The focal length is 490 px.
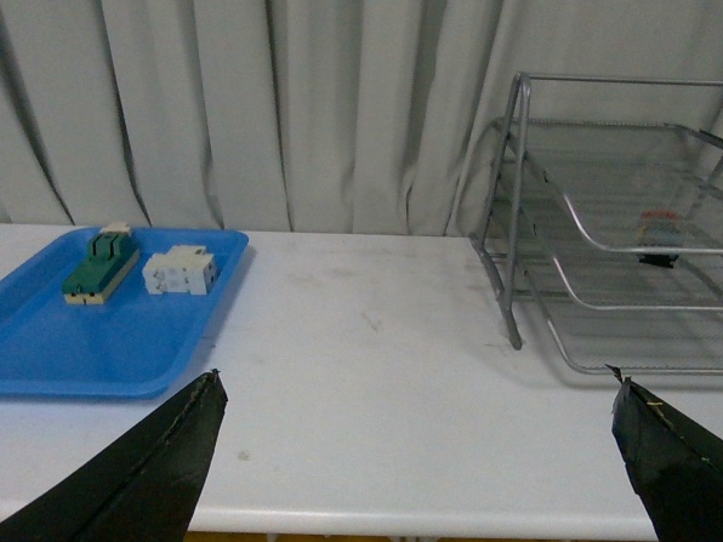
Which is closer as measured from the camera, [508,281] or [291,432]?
[291,432]

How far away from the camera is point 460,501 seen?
36.4 cm

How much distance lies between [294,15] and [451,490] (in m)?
0.524

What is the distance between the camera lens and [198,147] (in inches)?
25.67

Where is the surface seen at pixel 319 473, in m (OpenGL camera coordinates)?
(-0.033, -0.161, -0.382)

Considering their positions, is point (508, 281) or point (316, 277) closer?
point (508, 281)

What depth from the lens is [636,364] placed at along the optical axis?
19.78 inches

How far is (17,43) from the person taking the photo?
589 mm

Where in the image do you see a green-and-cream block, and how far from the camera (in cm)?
(98, 264), 58.6 cm

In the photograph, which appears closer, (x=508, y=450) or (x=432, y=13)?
(x=508, y=450)

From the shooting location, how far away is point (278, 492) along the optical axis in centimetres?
36.6

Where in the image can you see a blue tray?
[101, 329]

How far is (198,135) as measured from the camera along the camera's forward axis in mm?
644

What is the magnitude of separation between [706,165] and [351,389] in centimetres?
56.1

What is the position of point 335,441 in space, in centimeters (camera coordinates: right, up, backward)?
(-2.2, -14.5, -41.0)

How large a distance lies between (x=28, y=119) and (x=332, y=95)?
1.346ft

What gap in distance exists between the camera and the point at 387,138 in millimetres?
638

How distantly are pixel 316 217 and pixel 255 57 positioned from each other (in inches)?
9.23

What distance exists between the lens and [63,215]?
28.60 inches
